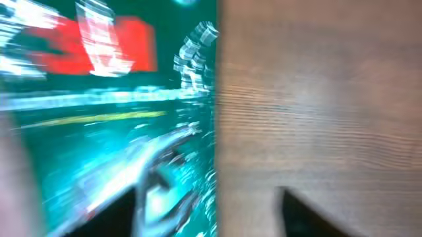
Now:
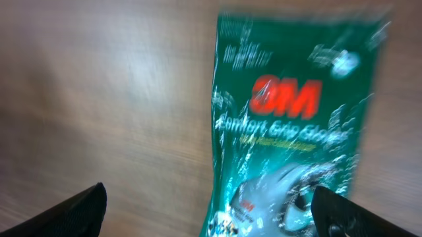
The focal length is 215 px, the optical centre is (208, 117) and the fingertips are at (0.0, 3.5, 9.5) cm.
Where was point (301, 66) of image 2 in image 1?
out of view
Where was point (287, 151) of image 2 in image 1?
[125, 124]
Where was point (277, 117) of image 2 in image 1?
[93, 76]
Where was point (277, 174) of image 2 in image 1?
[122, 155]
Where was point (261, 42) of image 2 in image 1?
out of view
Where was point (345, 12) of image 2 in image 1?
out of view
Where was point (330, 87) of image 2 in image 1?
[167, 16]
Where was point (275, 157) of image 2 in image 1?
[112, 135]
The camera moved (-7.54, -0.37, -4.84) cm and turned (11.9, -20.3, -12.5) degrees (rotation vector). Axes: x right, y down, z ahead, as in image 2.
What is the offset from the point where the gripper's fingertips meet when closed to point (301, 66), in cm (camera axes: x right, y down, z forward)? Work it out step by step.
Same point in image 1: out of view, so can't triangulate
Depth ≈ 18.8 cm
Right of the camera = (x − centre x) × depth ÷ focal length = (301 − 208) × 18.8 ÷ 215 = 8.1 cm
Down from the camera = (y − centre y) × depth ÷ focal length = (66 − 117) × 18.8 ÷ 215 = -4.5 cm
From the fingertips = (right, down, depth) − fingertips = (8.1, -4.5, 18.8) − (0.0, 3.5, 9.5) = (8.1, -8.0, 9.3) cm
Between the fingers? no
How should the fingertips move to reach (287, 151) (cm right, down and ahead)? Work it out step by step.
Same point in image 1: (125, 124)
Lens distortion: small
With the camera's turn undone = (125, 124) rotated by (-11.9, 20.3, 12.5) degrees = (199, 158)
Parallax in x = 199 − 287 = -88 px
Pixels from centre = 199 − 208 = -9 px
Depth = (focal length × move right − pixels from centre × move ahead) ÷ parallax = (215 × (-7.54) − (-9) × (-4.84)) ÷ (-88) = (-1621.1 − 43.56) ÷ (-88) = -1664.66 ÷ (-88) = 18.9 cm
Right of the camera = (x − centre x) × depth ÷ focal length = (287 − 208) × 18.9 ÷ 215 = 6.9 cm
Down from the camera = (y − centre y) × depth ÷ focal length = (151 − 117) × 18.9 ÷ 215 = 3.0 cm
From the fingertips = (right, down, depth) − fingertips = (6.9, 3.0, 18.9) − (0.0, 3.5, 9.5) = (6.9, -0.5, 9.4) cm
Between the fingers? no
